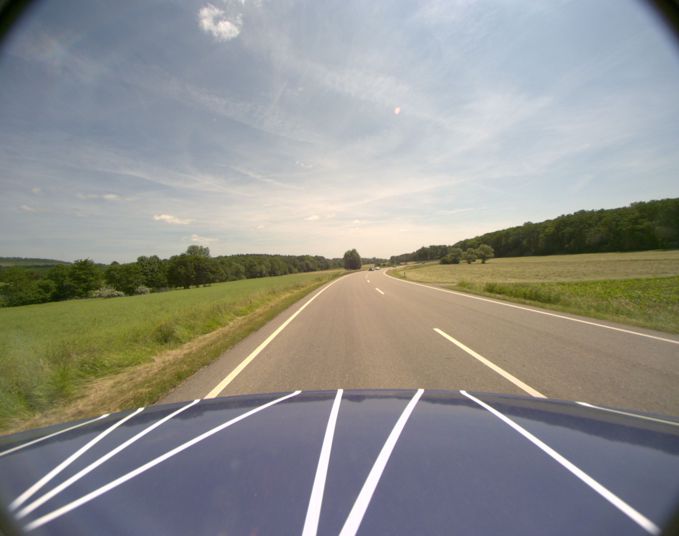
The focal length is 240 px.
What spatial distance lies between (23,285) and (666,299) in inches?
4618

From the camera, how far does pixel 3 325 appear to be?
13.8 m

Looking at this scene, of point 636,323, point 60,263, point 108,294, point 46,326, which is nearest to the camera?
point 636,323

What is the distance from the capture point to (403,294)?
14517 millimetres

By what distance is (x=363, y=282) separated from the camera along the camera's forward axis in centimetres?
2548

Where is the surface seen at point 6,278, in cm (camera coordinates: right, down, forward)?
(-9174, 228, 6540)

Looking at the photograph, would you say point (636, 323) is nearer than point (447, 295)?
Yes

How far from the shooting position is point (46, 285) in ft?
229

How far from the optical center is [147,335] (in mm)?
8295

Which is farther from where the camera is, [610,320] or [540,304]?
[540,304]

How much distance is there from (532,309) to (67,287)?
114 m

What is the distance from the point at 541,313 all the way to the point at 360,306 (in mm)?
6247

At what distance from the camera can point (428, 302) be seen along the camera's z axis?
35.5 ft

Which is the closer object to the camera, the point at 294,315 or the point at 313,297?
the point at 294,315

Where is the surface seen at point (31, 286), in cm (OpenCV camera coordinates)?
(-8718, 448, 6723)

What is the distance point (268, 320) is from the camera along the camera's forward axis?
301 inches

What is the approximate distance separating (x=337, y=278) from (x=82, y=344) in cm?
2834

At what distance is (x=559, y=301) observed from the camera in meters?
9.67

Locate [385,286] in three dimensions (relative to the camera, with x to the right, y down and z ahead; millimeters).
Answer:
(3876, 1329, 20491)

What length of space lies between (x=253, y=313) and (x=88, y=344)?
16.5ft

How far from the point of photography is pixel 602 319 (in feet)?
22.7

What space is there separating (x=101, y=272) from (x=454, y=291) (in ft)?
346

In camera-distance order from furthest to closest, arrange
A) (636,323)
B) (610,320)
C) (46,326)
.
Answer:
(46,326), (610,320), (636,323)
